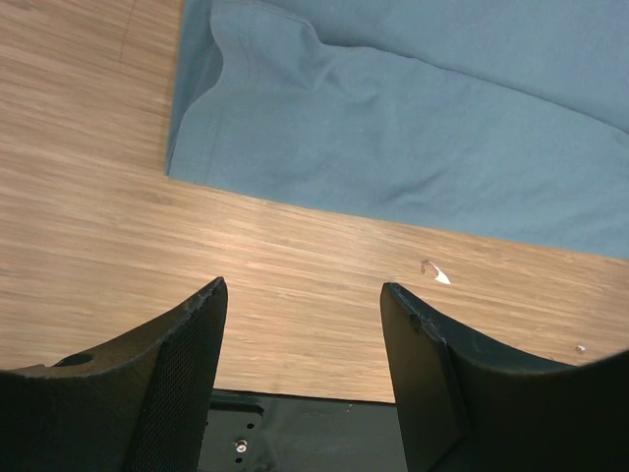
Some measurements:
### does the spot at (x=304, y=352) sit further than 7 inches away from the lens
Yep

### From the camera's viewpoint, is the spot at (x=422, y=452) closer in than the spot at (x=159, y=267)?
Yep

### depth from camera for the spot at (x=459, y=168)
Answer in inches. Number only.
12.2

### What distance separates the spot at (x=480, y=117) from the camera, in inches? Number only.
11.8

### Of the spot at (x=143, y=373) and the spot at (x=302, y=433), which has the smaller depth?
spot at (x=143, y=373)

